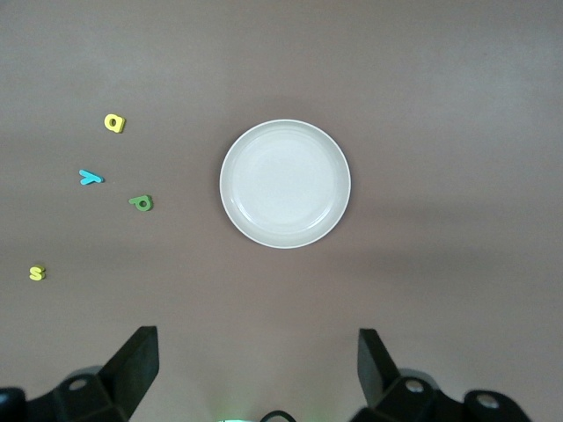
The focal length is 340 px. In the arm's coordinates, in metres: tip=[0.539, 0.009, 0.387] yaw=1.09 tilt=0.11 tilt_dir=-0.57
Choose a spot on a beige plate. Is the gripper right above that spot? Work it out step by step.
Beige plate: pixel (285, 183)
Going straight down, the gripper lands at: (276, 195)
Offset right in the image ≈ 0.013 m
Offset up in the image ≈ 0.020 m
Image right, in the arm's axes = (cos(yaw), sin(yaw)) = (cos(1.09), sin(1.09)) = (0.462, 0.887)
Image up, in the arm's axes = (-sin(yaw), cos(yaw)) = (-0.887, 0.462)
Move = offset right × image right + offset up × image up = 0.013 × (0.462, 0.887) + 0.020 × (-0.887, 0.462) = (-0.012, 0.021) m
Target = tip + move = (0.539, 0.009) + (-0.012, 0.021) = (0.527, 0.030) m
Length of the move = √((-0.012)² + 0.021²) = 0.024 m
Lined up (within 0.02 m)? 0.024 ≥ 0.02, so no
